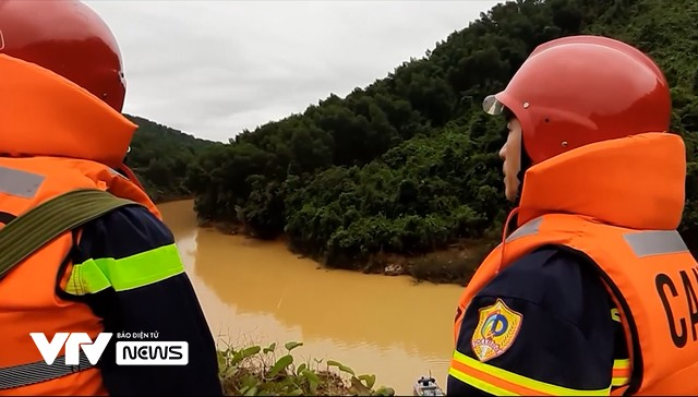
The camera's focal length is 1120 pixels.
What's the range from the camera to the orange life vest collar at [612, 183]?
167.8 cm.
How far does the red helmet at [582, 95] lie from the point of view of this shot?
About 177.0 cm from the camera.
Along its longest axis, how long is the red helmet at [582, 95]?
That's around 29.4 cm.
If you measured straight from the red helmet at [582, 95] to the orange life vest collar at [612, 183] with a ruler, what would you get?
Estimated: 17.0 cm.
